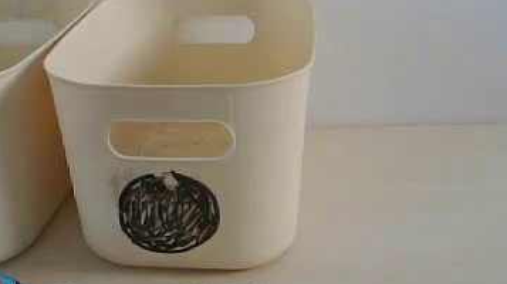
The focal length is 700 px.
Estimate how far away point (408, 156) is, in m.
0.637
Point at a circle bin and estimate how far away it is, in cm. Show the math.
Location: (178, 172)
Endpoints: (61, 128), (303, 128)
Size in the image = 303 − 61 = 242 px
True size ≈ 15.6 cm
Depth = focal length × true size / size in the image = 700 × 15.6 / 242 = 45.1 cm
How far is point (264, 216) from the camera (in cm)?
46.7
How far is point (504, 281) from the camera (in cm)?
46.9
